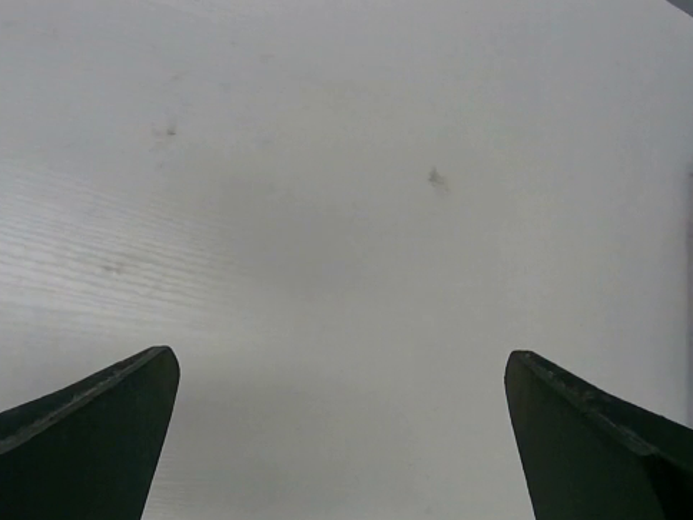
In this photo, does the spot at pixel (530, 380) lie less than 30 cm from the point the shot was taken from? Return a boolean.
True
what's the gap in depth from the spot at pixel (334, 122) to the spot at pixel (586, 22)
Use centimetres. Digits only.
11.6
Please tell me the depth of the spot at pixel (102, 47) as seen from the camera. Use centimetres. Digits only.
33.7
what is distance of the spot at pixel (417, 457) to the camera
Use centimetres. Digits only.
39.5
